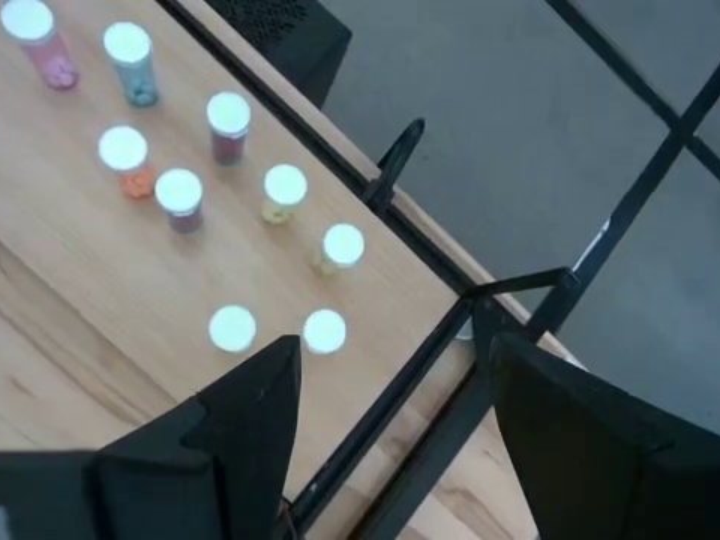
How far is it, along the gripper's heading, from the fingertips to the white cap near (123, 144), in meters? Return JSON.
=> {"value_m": 0.191}
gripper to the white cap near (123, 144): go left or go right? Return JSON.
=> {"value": "left"}
